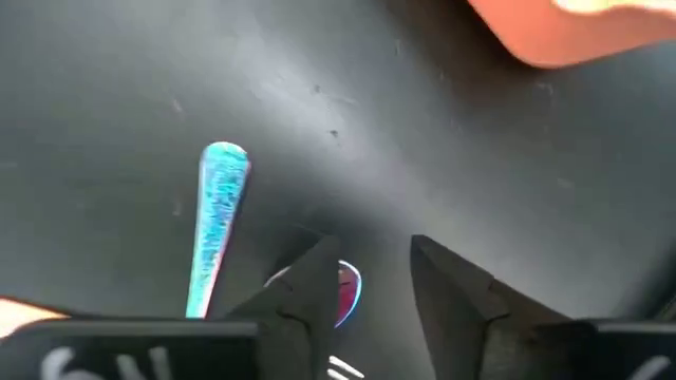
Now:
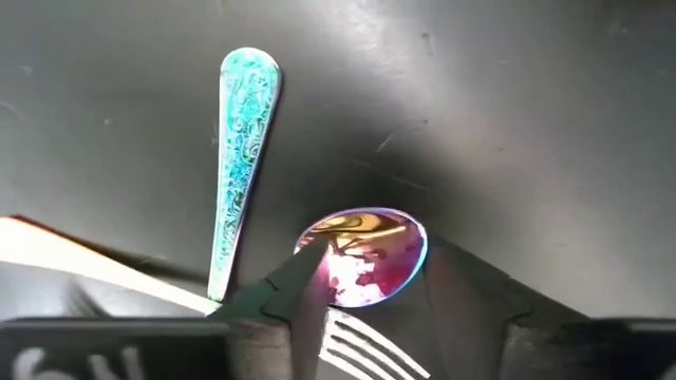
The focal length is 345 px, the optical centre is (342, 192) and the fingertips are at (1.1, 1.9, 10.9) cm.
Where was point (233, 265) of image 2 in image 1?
[206, 313]
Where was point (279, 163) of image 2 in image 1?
[242, 227]
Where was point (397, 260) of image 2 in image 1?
[341, 295]
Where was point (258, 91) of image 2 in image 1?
[232, 173]
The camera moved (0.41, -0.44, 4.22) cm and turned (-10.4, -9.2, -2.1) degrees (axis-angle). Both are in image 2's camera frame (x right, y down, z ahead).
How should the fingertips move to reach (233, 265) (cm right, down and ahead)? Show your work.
In image 1: (206, 313)
Lens distortion: small
Corrected for the turn = (206, 313) rotated by (10.4, 9.2, 2.1) degrees = (268, 239)
Disparity in x = 268 - 233 = 35 px
Pixels from centre = 268 - 342 = -74 px
Depth = (focal length * move right - pixels from centre * move ahead) / disparity = (345 * 0.41 - (-74) * 4.22) / 35 = (141.45 - (-312.28)) / 35 = 453.73 / 35 = 13.0 cm
Right of the camera = (x - centre x) * depth / focal length = (233 - 342) * 13.0 / 345 = -4.1 cm
Down from the camera = (y - centre y) * depth / focal length = (265 - 192) * 13.0 / 345 = 2.8 cm
From the fingertips = (right, down, depth) - fingertips = (-4.1, 2.8, 13.0) - (1.1, 1.9, 10.9) = (-5.2, 0.9, 2.1) cm
Is that point where the fingertips would close? no
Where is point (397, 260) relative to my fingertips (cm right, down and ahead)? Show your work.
In image 1: (341, 295)
Lens distortion: small
Corrected for the turn = (341, 295) rotated by (10.4, 9.2, 2.1) degrees = (393, 231)
Disparity in y = 231 - 260 = -29 px
Pixels from centre = 231 - 192 = 39 px
Depth = (focal length * move down - pixels from centre * move ahead) / disparity = (345 * (-0.44) - 39 * 4.22) / (-29) = (-151.8 - 164.58) / (-29) = -316.38 / (-29) = 10.9 cm
Right of the camera = (x - centre x) * depth / focal length = (397 - 342) * 10.9 / 345 = 1.7 cm
Down from the camera = (y - centre y) * depth / focal length = (260 - 192) * 10.9 / 345 = 2.1 cm
From the fingertips = (right, down, depth) - fingertips = (1.7, 2.1, 10.9) - (1.1, 1.9, 10.9) = (0.6, 0.2, 0.0) cm
Is that point where the fingertips would close? yes
